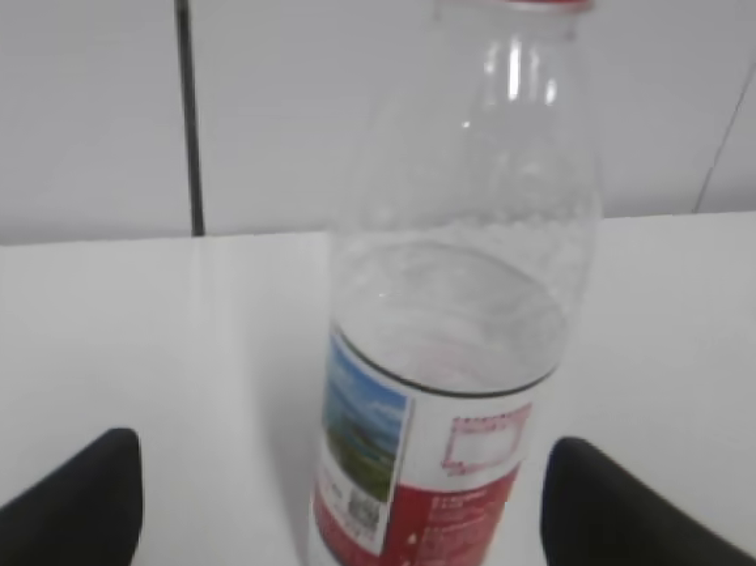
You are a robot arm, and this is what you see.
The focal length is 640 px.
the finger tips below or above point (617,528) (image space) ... above
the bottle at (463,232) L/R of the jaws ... right
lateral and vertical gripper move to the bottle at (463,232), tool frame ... right 9.0 cm, down 5.4 cm
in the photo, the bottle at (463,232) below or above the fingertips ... above
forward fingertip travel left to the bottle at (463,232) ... 37.9 cm
